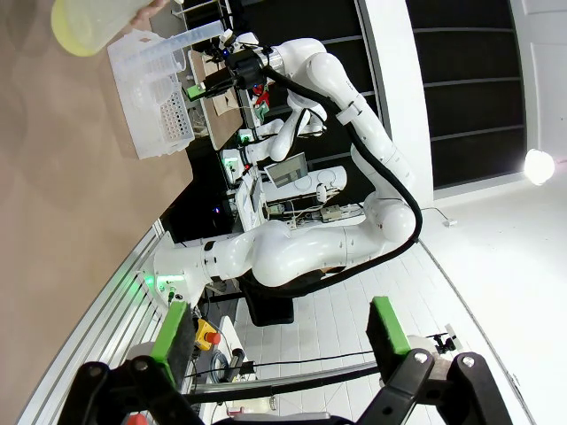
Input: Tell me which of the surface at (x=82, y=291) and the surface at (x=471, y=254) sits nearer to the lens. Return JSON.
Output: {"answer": "surface at (x=82, y=291)"}
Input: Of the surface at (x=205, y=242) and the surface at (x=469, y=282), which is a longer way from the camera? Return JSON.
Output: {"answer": "surface at (x=469, y=282)"}
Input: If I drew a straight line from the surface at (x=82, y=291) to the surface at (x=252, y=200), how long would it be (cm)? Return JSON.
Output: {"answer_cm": 200}
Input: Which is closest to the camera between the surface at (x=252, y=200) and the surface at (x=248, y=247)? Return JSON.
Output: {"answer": "surface at (x=248, y=247)"}
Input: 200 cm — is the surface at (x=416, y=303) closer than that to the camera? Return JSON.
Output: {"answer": false}
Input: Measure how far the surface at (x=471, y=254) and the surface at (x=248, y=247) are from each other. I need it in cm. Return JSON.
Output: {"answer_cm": 328}
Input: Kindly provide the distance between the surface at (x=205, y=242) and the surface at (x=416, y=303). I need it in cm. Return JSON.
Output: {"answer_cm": 263}
